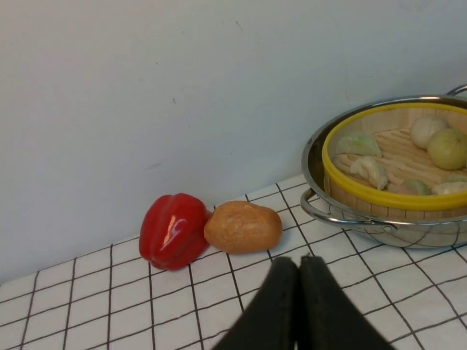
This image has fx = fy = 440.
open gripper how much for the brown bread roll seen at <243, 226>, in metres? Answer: 0.088 m.
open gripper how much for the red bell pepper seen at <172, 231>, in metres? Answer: 0.076 m.
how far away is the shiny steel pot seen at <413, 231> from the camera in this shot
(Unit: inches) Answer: 17.7 in.
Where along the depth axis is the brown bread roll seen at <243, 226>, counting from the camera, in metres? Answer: 0.501 m.
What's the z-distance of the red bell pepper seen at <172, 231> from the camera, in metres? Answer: 0.510 m.
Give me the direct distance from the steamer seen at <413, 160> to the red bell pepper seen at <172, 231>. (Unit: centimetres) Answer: 31.1 cm.
